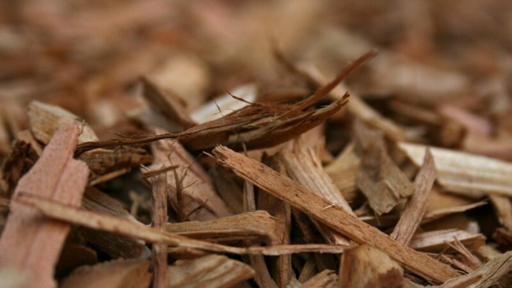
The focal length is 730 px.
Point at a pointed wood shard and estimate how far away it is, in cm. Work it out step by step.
Pixel: (329, 215)
Edges: (214, 150), (448, 278)
Apparent size = √((448 - 214)² + (278 - 150)²) = 267 px
Physical size ≈ 6.1 cm
Distance = focal length · physical size / apparent size = 730 · 6.1 / 267 = 16.7 cm
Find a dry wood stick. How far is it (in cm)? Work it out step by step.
Pixel: (157, 233)
Edges: (16, 200), (342, 251)
Apparent size = √((342 - 16)² + (251 - 200)²) = 330 px
Physical size ≈ 6.7 cm
Distance = focal length · physical size / apparent size = 730 · 6.7 / 330 = 14.8 cm
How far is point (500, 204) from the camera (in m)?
0.192
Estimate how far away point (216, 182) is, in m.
0.186
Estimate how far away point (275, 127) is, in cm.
17.6
